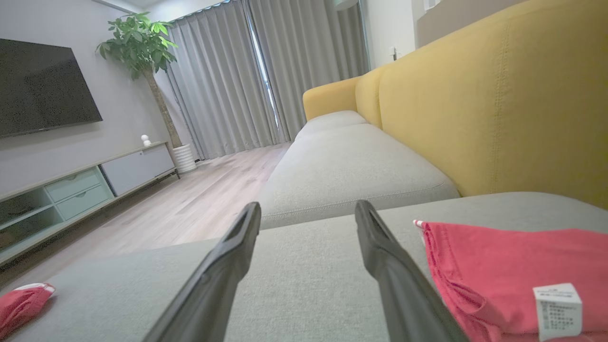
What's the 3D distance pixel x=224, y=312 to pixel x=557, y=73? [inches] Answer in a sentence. Taking depth into account, pixel x=224, y=312 and pixel x=557, y=73 are 24 in apart.
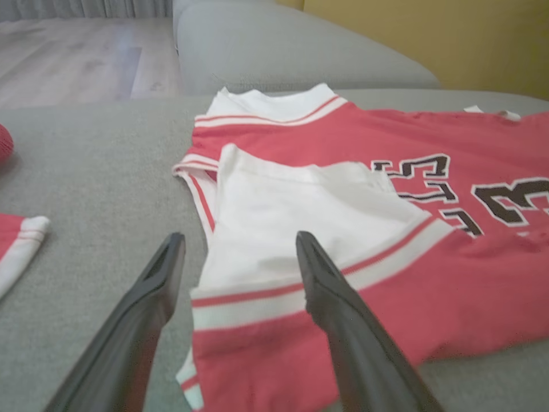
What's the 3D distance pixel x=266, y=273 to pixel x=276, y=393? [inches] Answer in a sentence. Taking depth into account, pixel x=266, y=273 and pixel x=276, y=393 are 2 in apart.
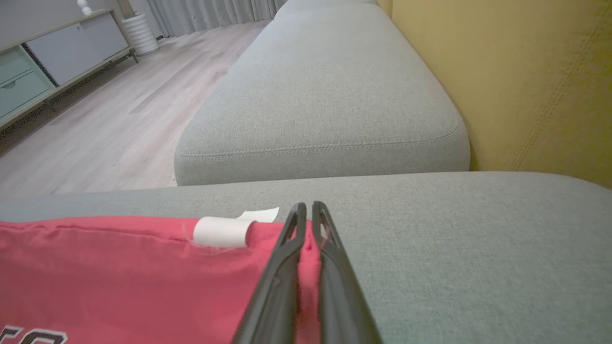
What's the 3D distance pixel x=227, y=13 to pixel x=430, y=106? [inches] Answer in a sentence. Taking depth into account, pixel x=227, y=13 and pixel x=430, y=106 are 135 in apart.
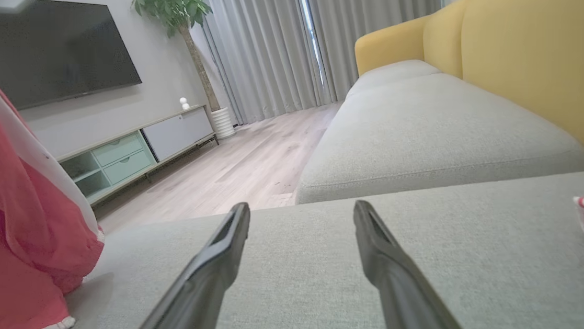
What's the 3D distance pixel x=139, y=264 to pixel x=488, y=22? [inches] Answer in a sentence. Taking depth into account, pixel x=139, y=264 and pixel x=488, y=22 are 49 in apart.
